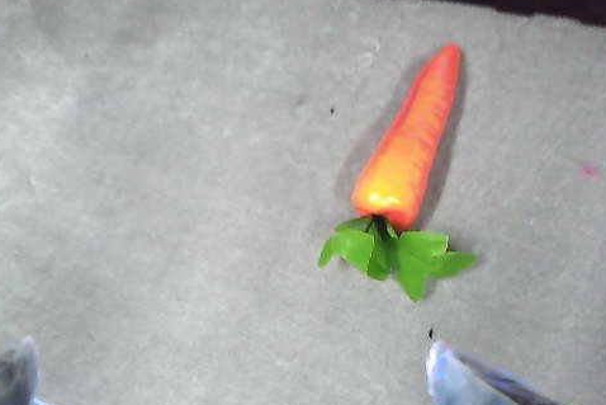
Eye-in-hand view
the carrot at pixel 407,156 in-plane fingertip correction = Right by 98 millimeters, then up by 2 millimeters
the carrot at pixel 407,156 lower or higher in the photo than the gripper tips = Higher
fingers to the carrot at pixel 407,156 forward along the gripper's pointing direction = 212 millimeters
